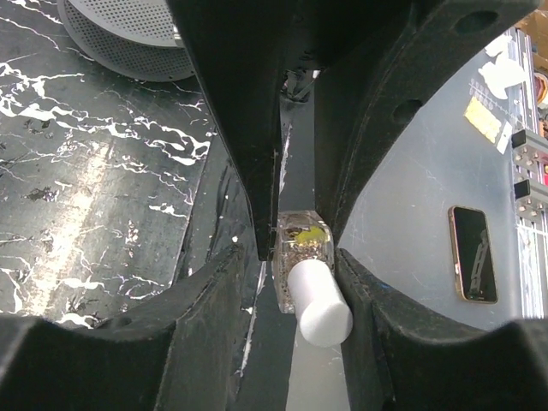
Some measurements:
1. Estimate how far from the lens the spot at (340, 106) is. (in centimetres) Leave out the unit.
11.5
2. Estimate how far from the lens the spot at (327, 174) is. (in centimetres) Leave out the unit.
13.0
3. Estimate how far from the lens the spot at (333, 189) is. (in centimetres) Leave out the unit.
12.7
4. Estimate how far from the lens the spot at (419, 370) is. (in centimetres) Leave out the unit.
4.9
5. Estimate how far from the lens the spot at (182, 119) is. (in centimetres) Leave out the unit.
45.9
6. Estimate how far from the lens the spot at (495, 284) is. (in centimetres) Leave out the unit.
55.5
